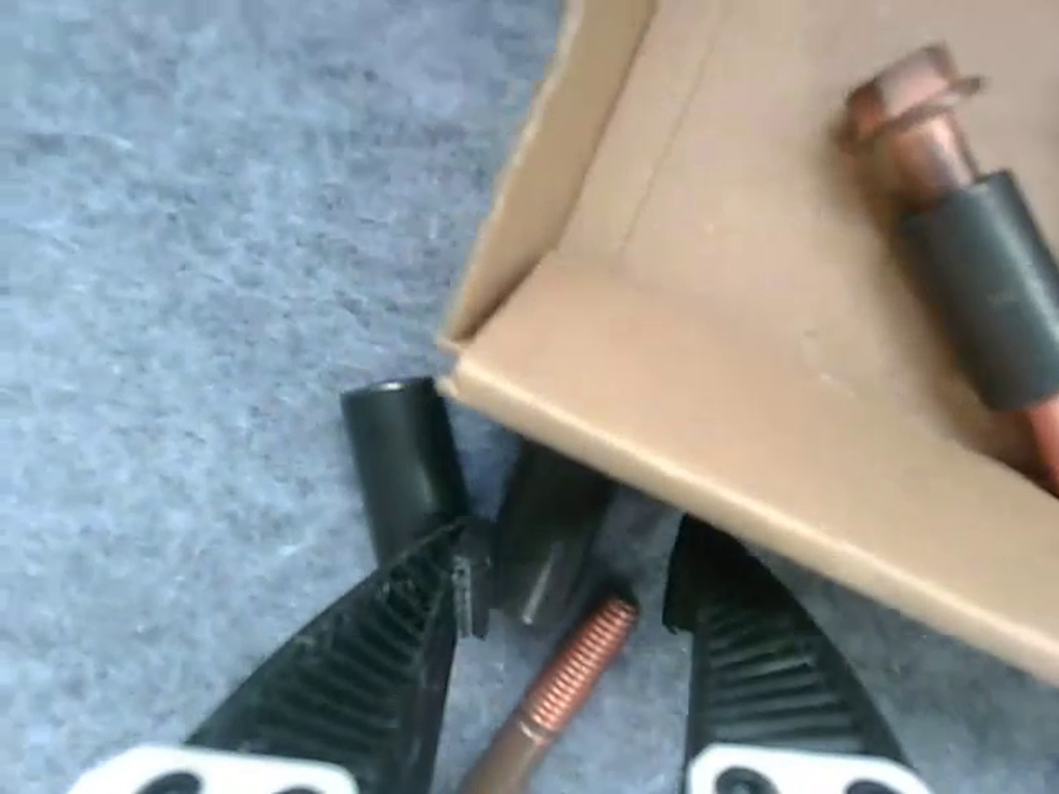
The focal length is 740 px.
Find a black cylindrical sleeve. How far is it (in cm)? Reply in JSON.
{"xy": [546, 525], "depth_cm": 12.3}
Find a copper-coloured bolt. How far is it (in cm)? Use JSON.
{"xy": [560, 674], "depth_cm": 13.6}
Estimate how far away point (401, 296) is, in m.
0.138
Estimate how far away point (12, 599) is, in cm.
15.1
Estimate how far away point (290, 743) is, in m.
0.076
